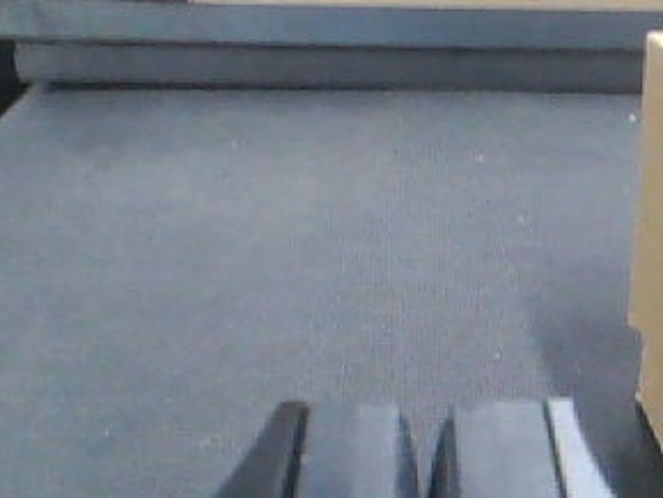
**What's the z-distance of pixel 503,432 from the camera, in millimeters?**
96 mm

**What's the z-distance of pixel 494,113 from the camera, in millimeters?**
934 mm

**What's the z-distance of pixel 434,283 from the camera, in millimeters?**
683 mm

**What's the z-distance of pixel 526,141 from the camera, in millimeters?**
883 mm

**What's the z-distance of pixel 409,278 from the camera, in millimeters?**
689 mm

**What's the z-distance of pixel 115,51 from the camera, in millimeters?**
978 mm

